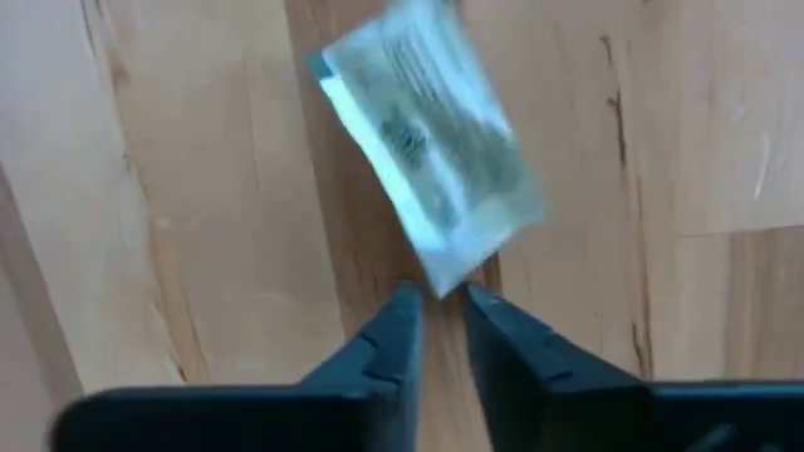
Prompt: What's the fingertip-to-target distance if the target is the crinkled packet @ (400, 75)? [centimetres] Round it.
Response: Around 6 centimetres.

